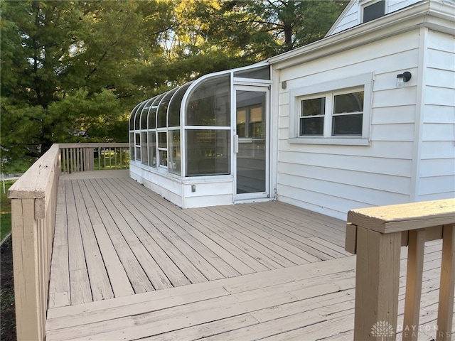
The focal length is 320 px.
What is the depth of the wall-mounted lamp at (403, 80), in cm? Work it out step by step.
Edges: (404, 71), (404, 86)
True span ~ 16.6 cm
Span in pixels = 86 - 71 = 15 px
Distance from the camera = focal length * true span / span in pixels = 320 * 16.6 / 15 = 354.1 cm
